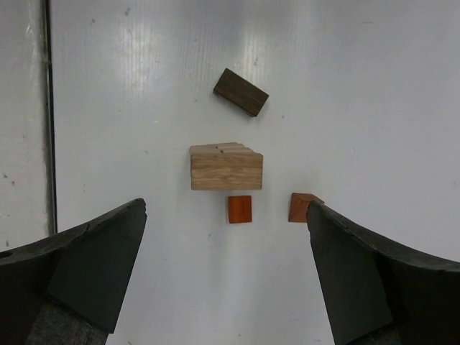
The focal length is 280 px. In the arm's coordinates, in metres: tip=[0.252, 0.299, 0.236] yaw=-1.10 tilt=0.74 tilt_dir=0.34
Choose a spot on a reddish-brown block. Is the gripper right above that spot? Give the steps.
Reddish-brown block: at (240, 205)
Where the gripper would land: (217, 178)
Offset right in the picture: about 0.034 m
Offset up in the picture: about -0.056 m
Picture right, in the arm's axes = (cos(yaw), sin(yaw)) = (cos(-1.10), sin(-1.10)) = (0.454, -0.891)
Picture up, in the arm's axes = (-sin(yaw), cos(yaw)) = (0.891, 0.454)
Move = offset right * picture right + offset up * picture up = 0.034 * (0.454, -0.891) + (-0.056) * (0.891, 0.454) = (-0.034, -0.056) m
Target = tip + move = (0.252, 0.299) + (-0.034, -0.056) = (0.218, 0.243) m
Length of the move = sqrt((-0.034)^2 + (-0.056)^2) = 0.066 m
Lined up (within 0.02 m)? 0.066 >= 0.02, so no
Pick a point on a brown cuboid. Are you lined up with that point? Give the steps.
Brown cuboid: at (228, 165)
Where the gripper would land: (217, 178)
Offset right in the picture: about 0.009 m
Offset up in the picture: about 0.010 m
Picture right, in the arm's axes = (cos(yaw), sin(yaw)) = (cos(-1.10), sin(-1.10)) = (0.454, -0.891)
Picture up, in the arm's axes = (-sin(yaw), cos(yaw)) = (0.891, 0.454)
Move = offset right * picture right + offset up * picture up = 0.009 * (0.454, -0.891) + 0.010 * (0.891, 0.454) = (0.013, -0.003) m
Target = tip + move = (0.252, 0.299) + (0.013, -0.003) = (0.265, 0.296) m
Length of the move = sqrt(0.013^2 + (-0.003)^2) = 0.013 m
Lined up (within 0.02 m)? 0.013 < 0.02, so yes
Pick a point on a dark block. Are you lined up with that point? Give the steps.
Dark block: at (232, 86)
Where the gripper would land: (217, 178)
Offset right in the picture: about 0.023 m
Offset up in the picture: about 0.089 m
Picture right, in the arm's axes = (cos(yaw), sin(yaw)) = (cos(-1.10), sin(-1.10)) = (0.454, -0.891)
Picture up, in the arm's axes = (-sin(yaw), cos(yaw)) = (0.891, 0.454)
Move = offset right * picture right + offset up * picture up = 0.023 * (0.454, -0.891) + 0.089 * (0.891, 0.454) = (0.090, 0.020) m
Target = tip + move = (0.252, 0.299) + (0.090, 0.020) = (0.342, 0.319) m
Length of the move = sqrt(0.090^2 + 0.020^2) = 0.092 m
Lined up (within 0.02 m)? 0.092 >= 0.02, so no
